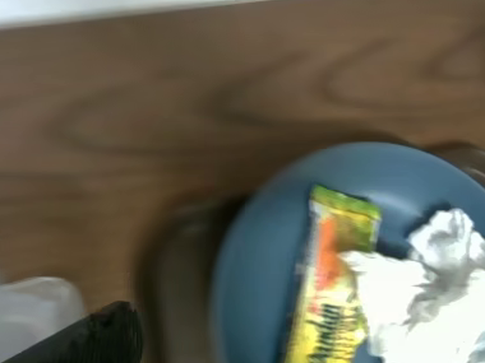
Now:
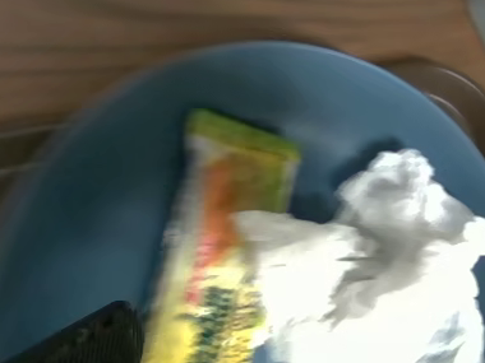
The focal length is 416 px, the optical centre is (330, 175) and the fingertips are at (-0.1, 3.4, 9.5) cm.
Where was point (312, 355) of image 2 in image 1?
[397, 348]
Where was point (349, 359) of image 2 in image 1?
[421, 351]
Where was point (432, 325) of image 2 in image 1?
[477, 329]
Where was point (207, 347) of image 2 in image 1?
[323, 344]
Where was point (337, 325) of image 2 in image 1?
[412, 329]
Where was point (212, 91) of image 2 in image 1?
[324, 175]
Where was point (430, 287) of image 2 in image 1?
[475, 301]
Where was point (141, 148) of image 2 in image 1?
[284, 211]
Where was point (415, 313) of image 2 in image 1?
[465, 320]
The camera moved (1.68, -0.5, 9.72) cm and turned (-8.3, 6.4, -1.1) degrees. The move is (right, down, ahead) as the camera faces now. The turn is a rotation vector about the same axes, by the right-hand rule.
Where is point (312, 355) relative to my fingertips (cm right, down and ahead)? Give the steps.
In image 1: (397, 348)
Lens distortion: small
With the camera's turn undone = (397, 348) rotated by (8.3, -6.4, 1.1) degrees = (345, 280)
Parallax in y = 280 − 355 = -75 px
Pixels from centre = 280 − 175 = 105 px
Depth = (focal length × move down − pixels from centre × move ahead) ÷ parallax = (416 × (-0.5) − 105 × 9.72) ÷ (-75) = (-208 − 1020.6) ÷ (-75) = -1228.6 ÷ (-75) = 16.4 cm
Right of the camera = (x − centre x) × depth ÷ focal length = (312 − 330) × 16.4 ÷ 416 = -0.7 cm
Down from the camera = (y − centre y) × depth ÷ focal length = (355 − 175) × 16.4 ÷ 416 = 7.1 cm
Offset = (right, down, depth) − fingertips = (-0.7, 7.1, 16.4) − (-0.1, 3.4, 9.5) = (-0.6, 3.7, 6.9) cm
Would the fingertips close on that exact spot? no
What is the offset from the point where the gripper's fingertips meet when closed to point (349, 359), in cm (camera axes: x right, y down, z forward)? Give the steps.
In image 1: (421, 351)
Lens distortion: small
With the camera's turn undone = (421, 351) rotated by (8.3, -6.4, 1.1) degrees = (367, 282)
Parallax in y = 282 − 359 = -77 px
Pixels from centre = 282 − 175 = 107 px
Depth = (focal length × move down − pixels from centre × move ahead) ÷ parallax = (416 × (-0.5) − 107 × 9.72) ÷ (-77) = (-208 − 1040.04) ÷ (-77) = -1248.04 ÷ (-77) = 16.2 cm
Right of the camera = (x − centre x) × depth ÷ focal length = (349 − 330) × 16.2 ÷ 416 = 0.7 cm
Down from the camera = (y − centre y) × depth ÷ focal length = (359 − 175) × 16.2 ÷ 416 = 7.2 cm
Offset = (right, down, depth) − fingertips = (0.7, 7.2, 16.2) − (-0.1, 3.4, 9.5) = (0.8, 3.8, 6.7) cm
Would the fingertips close on that exact spot? no
